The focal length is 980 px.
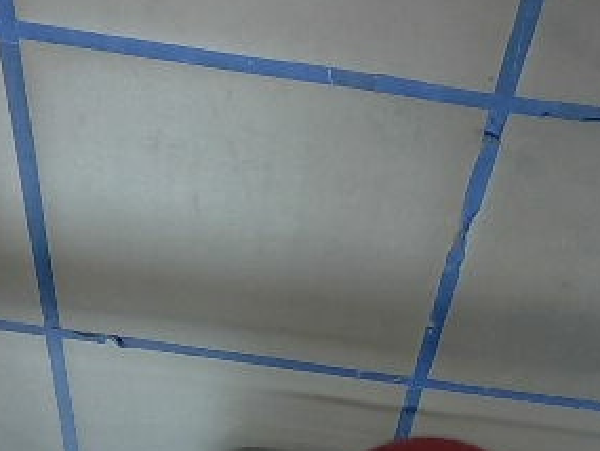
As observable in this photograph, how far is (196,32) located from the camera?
46.0 centimetres

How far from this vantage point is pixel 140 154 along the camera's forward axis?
1.706ft

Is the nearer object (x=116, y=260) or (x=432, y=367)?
(x=116, y=260)

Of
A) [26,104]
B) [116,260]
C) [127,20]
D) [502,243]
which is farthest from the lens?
[116,260]

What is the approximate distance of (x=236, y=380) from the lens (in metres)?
0.66

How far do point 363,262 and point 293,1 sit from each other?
176mm

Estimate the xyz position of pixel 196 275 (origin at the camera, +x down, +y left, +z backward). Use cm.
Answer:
(2.9, 6.1, -58.5)

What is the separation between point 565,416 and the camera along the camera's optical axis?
0.65 m

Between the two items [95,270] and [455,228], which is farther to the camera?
[95,270]

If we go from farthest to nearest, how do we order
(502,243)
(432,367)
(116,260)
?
(432,367)
(116,260)
(502,243)

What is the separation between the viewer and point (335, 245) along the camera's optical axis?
0.55m

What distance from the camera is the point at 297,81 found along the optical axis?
47.2 centimetres

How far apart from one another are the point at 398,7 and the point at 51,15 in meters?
0.16

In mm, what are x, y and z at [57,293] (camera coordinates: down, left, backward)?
(42, 149, -612)

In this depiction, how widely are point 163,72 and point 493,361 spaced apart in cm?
28.3

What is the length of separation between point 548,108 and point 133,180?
8.76 inches

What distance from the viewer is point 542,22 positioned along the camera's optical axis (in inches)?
17.03

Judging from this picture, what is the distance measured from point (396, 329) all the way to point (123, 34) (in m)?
0.25

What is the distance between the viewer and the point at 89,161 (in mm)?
527

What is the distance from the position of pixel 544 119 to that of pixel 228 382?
298 millimetres

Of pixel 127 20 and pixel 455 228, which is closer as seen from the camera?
pixel 127 20

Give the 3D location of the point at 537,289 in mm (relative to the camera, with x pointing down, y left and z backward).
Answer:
(37, -138, -561)

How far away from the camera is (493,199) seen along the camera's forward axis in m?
0.51
